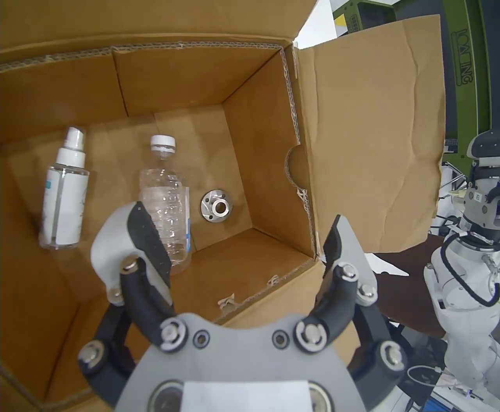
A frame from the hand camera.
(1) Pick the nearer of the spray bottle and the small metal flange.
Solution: spray bottle
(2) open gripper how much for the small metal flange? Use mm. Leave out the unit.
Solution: 51
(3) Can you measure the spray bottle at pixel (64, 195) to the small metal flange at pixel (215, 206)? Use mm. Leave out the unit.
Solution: 195
